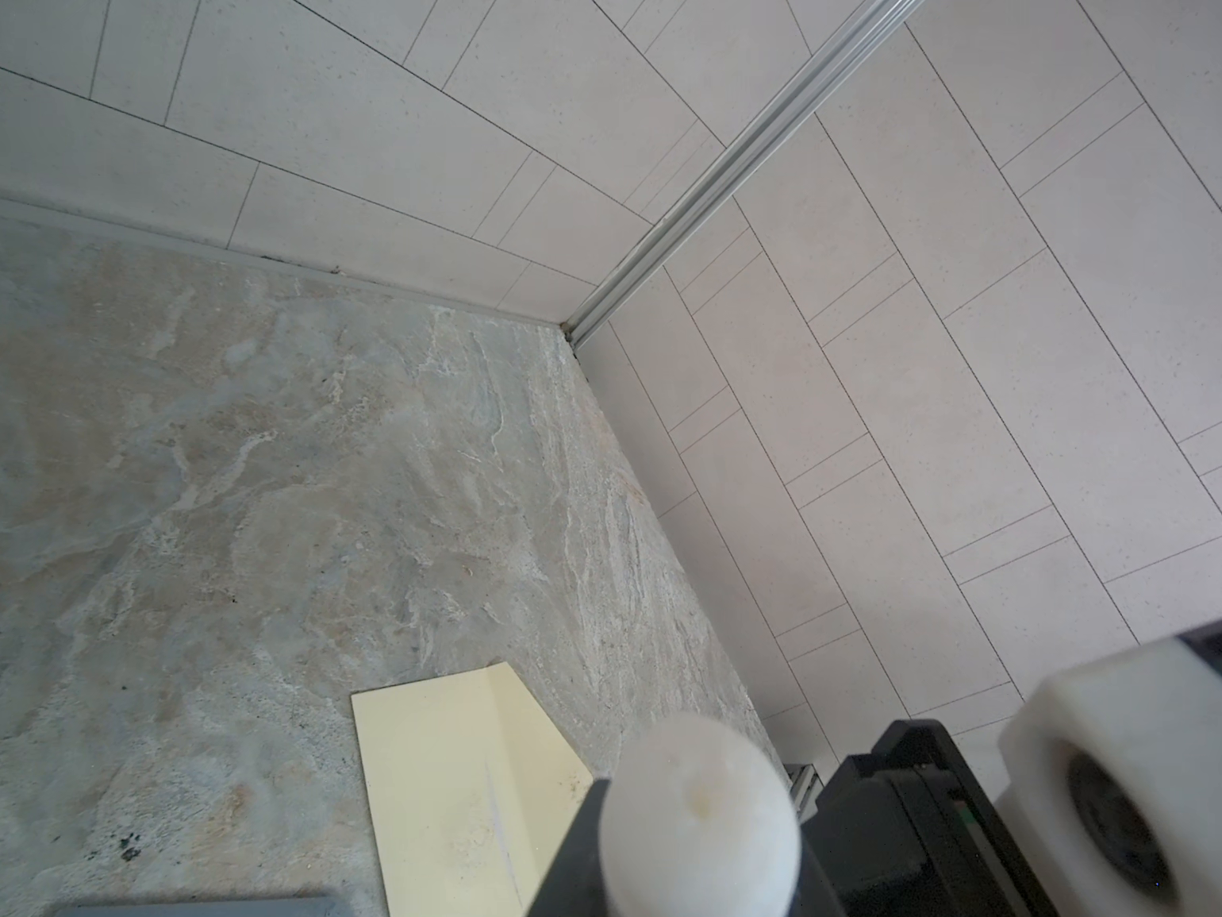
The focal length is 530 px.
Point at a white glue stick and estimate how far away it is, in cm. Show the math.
Position in the image: (697, 818)
Edge pixels: (599, 832), (799, 832)
Span in pixels = 799 - 599 = 200 px
True span: about 2.3 cm
Distance = focal length * true span / span in pixels = 530 * 2.3 / 200 = 6.1 cm
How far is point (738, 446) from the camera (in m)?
0.787
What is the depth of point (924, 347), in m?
0.655
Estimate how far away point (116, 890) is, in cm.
25.6
